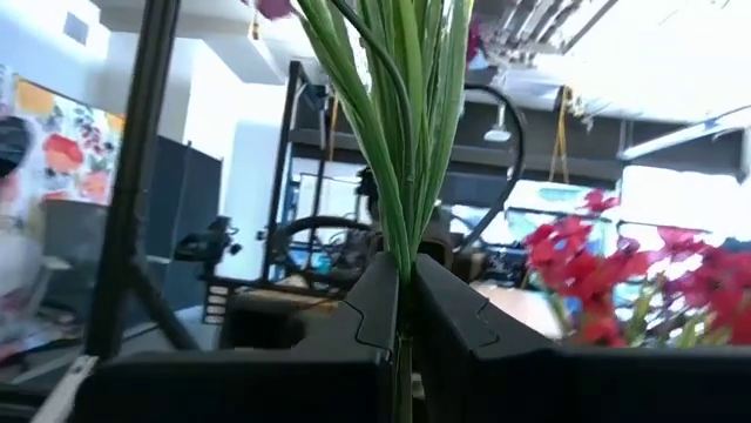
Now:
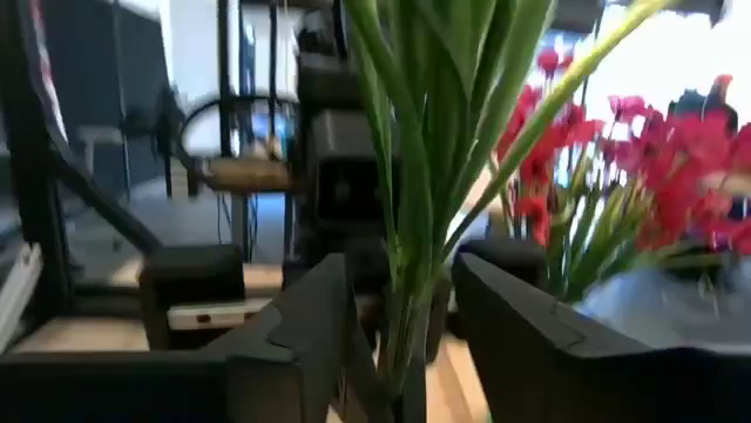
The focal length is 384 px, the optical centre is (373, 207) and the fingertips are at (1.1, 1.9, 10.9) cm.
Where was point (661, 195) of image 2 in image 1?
[734, 329]
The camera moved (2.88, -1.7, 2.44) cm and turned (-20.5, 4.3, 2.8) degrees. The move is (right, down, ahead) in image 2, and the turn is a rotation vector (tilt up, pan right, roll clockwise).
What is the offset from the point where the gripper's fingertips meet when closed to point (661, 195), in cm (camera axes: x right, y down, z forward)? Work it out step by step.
In image 1: (734, 329)
Lens distortion: small, but the shift is too small to rely on once the turn is undone
Depth by eye: about 25.6 cm
Right of the camera: about 19.5 cm
Down from the camera: about -0.8 cm
From the fingertips = (right, down, depth) - fingertips = (19.5, -0.8, 25.6) - (1.1, 1.9, 10.9) = (18.4, -2.7, 14.7) cm
Would the fingertips close on that exact spot? no
